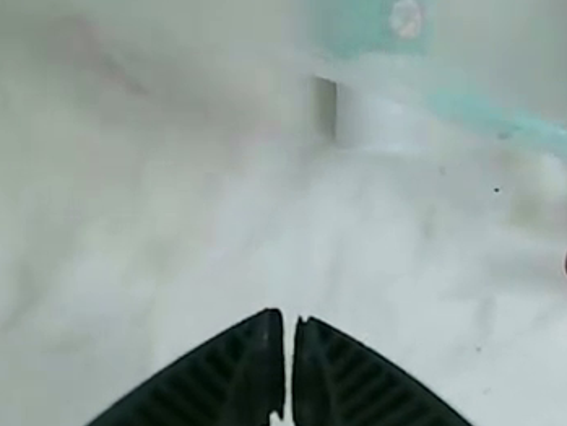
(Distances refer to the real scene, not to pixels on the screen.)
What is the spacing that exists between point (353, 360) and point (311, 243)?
0.182 ft

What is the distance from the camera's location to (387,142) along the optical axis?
0.558ft

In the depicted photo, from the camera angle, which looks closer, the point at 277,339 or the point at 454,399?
the point at 277,339

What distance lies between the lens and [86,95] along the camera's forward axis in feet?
0.544

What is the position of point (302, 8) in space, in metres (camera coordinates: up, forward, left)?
(0.045, 0.164, -0.004)

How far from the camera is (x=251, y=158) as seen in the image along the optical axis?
0.169 meters

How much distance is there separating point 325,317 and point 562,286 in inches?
2.31

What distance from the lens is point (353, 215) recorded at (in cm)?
17.1

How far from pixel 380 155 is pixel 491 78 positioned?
31 millimetres

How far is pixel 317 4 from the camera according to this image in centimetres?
16.3

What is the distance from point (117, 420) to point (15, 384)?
0.244 feet

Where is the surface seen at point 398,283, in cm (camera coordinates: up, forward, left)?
(-1.7, 17.3, -2.8)

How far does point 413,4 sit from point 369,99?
2.3 cm

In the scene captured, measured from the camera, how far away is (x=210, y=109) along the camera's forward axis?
168 millimetres

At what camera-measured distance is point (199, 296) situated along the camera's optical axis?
17.1 centimetres

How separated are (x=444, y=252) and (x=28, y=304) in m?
0.097

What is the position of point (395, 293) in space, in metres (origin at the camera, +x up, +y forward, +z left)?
(-0.019, 0.173, -0.027)

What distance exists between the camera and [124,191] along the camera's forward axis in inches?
6.62

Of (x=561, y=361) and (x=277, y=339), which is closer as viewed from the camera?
(x=277, y=339)

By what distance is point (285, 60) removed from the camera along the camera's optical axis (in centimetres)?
16.7
